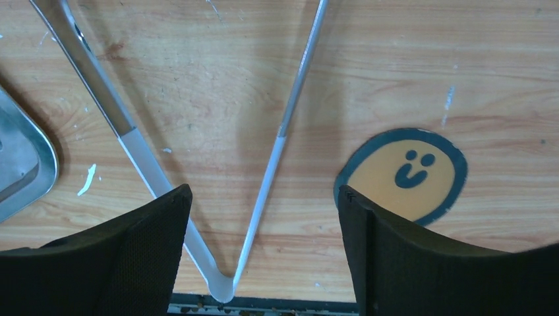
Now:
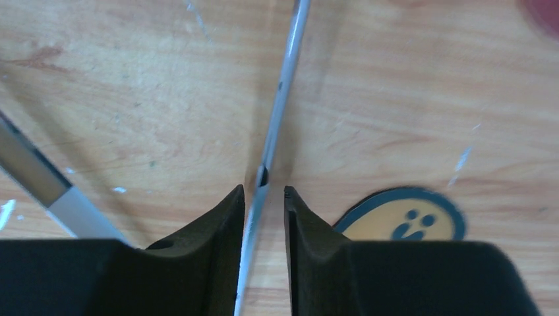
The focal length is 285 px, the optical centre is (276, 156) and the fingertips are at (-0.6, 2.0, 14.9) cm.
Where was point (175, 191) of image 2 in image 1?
[208, 147]
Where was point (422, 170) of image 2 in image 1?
[413, 112]
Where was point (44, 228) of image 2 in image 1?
[116, 186]
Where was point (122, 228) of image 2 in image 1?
[172, 183]
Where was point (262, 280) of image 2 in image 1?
[284, 227]
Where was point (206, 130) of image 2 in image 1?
[227, 93]
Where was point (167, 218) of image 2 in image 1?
[204, 172]
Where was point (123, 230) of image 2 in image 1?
[173, 184]
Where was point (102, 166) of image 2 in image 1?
[154, 131]
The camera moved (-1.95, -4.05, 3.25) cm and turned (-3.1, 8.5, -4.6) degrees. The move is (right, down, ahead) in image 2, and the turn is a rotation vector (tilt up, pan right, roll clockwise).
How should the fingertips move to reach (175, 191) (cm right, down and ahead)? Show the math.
Match in image 1: (208, 147)
Lens distortion: small
With the camera's turn undone = (208, 147) rotated by (3.1, -8.5, 4.6) degrees = (163, 123)
Parallax in y = 123 - 191 = -68 px
Pixels from centre = 123 - 156 = -33 px
Depth = (focal length * move down - pixels from centre * move ahead) / parallax = (285 * (-4.05) - (-33) * 3.25) / (-68) = (-1154.25 - (-107.25)) / (-68) = -1047 / (-68) = 15.4 cm
Right of the camera = (x - centre x) * depth / focal length = (175 - 276) * 15.4 / 285 = -5.5 cm
Down from the camera = (y - centre y) * depth / focal length = (191 - 156) * 15.4 / 285 = 1.9 cm
From the fingertips = (right, down, depth) - fingertips = (-5.5, 1.9, 15.4) - (-0.6, 2.0, 14.9) = (-4.9, -0.1, 0.5) cm
If I closed now, would that point be between the fingertips? maybe
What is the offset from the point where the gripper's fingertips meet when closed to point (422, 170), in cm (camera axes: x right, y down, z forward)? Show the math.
Match in image 1: (413, 112)
Lens distortion: small
With the camera's turn undone = (413, 112) rotated by (3.1, -8.5, 4.6) degrees = (368, 108)
Parallax in y = 108 - 170 = -62 px
Pixels from centre = 108 - 156 = -48 px
Depth = (focal length * move down - pixels from centre * move ahead) / parallax = (285 * (-4.05) - (-48) * 3.25) / (-62) = (-1154.25 - (-156)) / (-62) = -998.25 / (-62) = 16.1 cm
Right of the camera = (x - centre x) * depth / focal length = (422 - 276) * 16.1 / 285 = 8.2 cm
Down from the camera = (y - centre y) * depth / focal length = (170 - 156) * 16.1 / 285 = 0.8 cm
From the fingertips = (right, down, depth) - fingertips = (8.2, 0.8, 16.1) - (-0.6, 2.0, 14.9) = (8.8, -1.2, 1.2) cm
If I closed now, would that point be between the fingertips? no
